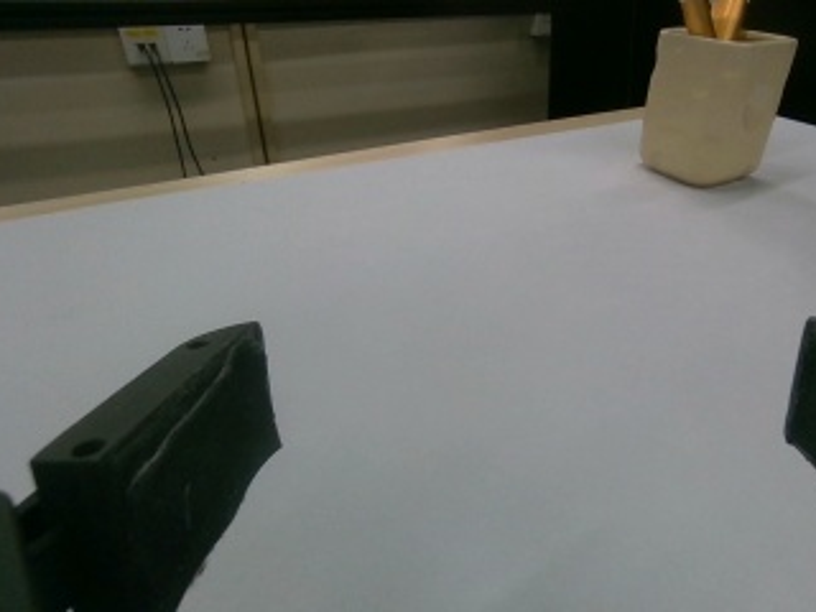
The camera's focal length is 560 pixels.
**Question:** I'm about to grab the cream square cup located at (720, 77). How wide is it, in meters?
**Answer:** approximately 0.097 meters

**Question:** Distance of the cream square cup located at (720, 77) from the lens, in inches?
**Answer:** approximately 15.6 inches

